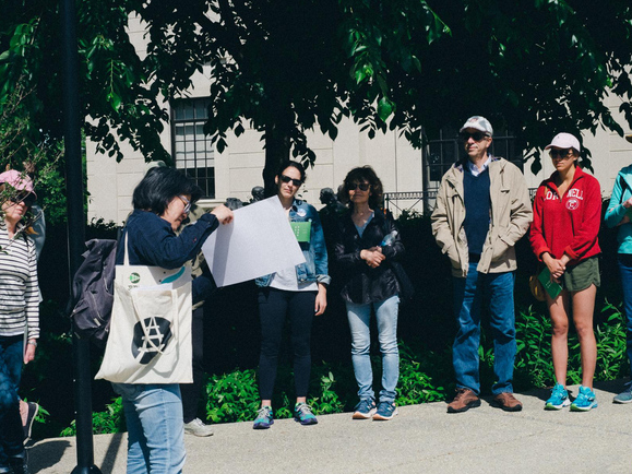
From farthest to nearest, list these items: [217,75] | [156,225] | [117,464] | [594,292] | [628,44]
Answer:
1. [217,75]
2. [628,44]
3. [594,292]
4. [117,464]
5. [156,225]

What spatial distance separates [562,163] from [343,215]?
172 cm

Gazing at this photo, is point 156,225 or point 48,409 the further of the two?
point 48,409

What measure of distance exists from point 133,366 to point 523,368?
4.71 meters

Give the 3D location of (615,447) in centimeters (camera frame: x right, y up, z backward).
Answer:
(195, -137, -555)

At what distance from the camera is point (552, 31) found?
687 cm

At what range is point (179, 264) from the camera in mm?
3726

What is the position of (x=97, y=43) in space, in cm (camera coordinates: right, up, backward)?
(-146, 130, -560)

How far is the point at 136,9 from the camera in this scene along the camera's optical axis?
6.27 metres

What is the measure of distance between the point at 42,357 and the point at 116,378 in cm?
286

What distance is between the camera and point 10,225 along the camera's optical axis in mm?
5060

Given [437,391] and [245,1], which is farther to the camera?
[245,1]

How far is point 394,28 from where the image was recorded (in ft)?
20.1

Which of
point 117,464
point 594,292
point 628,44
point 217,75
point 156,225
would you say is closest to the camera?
point 156,225

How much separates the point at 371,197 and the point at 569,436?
89.1 inches

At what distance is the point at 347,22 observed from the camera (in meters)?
5.84

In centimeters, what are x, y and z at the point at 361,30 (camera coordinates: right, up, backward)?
(32, 143, -583)

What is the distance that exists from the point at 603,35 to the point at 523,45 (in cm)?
158

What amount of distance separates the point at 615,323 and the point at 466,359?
2.27m

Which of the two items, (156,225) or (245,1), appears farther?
(245,1)

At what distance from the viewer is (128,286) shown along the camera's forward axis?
148 inches

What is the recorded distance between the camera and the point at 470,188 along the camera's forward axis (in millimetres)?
6512

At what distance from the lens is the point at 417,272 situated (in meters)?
7.93
